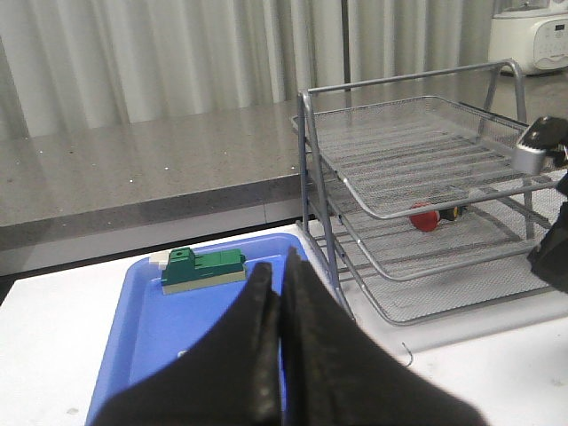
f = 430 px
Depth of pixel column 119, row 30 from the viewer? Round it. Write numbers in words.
Forty-four inches.

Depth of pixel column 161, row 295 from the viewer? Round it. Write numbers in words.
Twenty-four inches.

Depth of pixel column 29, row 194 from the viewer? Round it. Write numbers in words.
Thirty-one inches.

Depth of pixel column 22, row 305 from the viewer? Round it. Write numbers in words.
Twenty-five inches.

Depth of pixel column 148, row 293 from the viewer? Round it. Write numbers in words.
Twenty-five inches.

